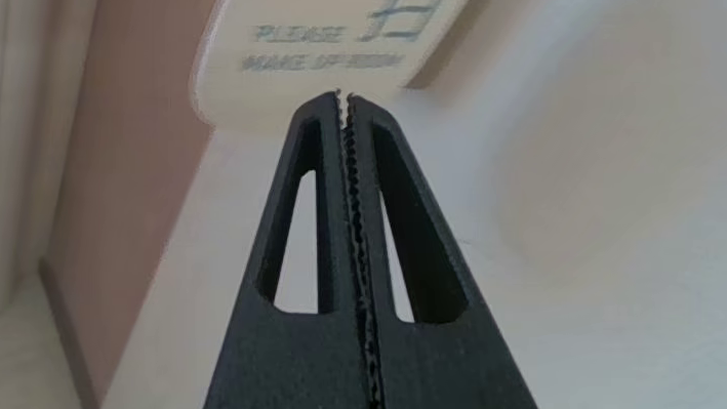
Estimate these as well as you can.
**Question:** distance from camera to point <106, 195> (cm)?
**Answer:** approx. 75.5 cm

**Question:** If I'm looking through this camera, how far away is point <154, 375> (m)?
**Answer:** approx. 0.602 m

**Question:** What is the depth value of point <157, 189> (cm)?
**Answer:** approx. 64.4 cm

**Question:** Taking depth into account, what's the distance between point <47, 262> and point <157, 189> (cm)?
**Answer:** approx. 46.7 cm

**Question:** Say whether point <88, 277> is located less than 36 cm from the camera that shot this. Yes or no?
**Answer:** no

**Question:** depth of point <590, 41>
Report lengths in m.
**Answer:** approx. 0.227 m

